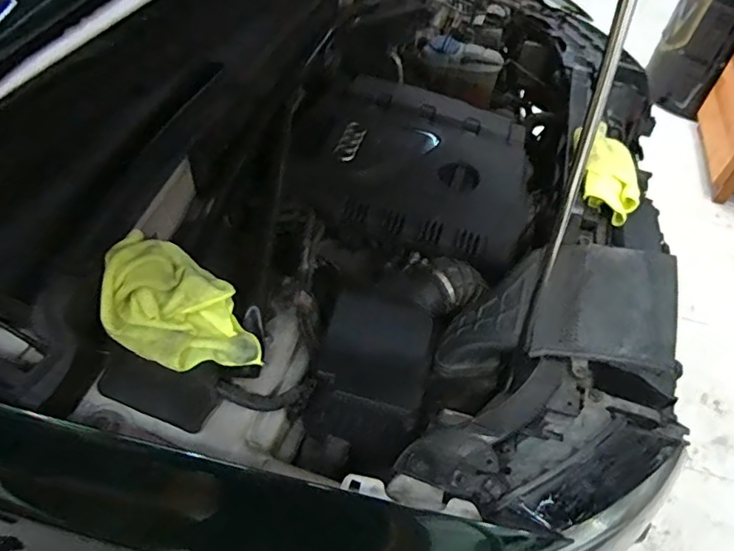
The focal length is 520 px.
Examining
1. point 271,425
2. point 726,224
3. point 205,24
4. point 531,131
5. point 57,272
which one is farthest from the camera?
point 726,224

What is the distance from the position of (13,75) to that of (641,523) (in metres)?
0.89

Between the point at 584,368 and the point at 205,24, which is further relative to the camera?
the point at 205,24

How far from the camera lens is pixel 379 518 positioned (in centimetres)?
73.7

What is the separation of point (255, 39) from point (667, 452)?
999mm

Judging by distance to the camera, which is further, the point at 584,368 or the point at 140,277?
the point at 584,368

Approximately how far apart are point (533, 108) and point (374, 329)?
1042mm

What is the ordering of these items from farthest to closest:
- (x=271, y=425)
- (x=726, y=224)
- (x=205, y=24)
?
(x=726, y=224)
(x=205, y=24)
(x=271, y=425)

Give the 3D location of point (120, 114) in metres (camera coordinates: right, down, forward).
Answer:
(-0.365, -0.239, 0.778)

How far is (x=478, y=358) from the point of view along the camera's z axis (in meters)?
0.82

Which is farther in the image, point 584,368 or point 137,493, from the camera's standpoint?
point 584,368

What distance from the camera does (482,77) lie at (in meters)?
1.39

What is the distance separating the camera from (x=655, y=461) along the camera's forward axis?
71.2cm

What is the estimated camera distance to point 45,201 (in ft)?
2.44

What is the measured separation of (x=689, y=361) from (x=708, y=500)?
1.630ft

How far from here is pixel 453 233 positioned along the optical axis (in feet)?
3.27

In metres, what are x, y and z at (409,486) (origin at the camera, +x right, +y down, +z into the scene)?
(0.052, 0.259, 0.644)

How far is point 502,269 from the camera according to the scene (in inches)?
37.94

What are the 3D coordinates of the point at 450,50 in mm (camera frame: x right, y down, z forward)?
(221, -590, 1377)

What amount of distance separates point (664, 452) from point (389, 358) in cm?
40.2

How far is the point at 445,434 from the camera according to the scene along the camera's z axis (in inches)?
26.59

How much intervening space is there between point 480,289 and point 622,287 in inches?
9.57

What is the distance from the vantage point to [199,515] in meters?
0.69
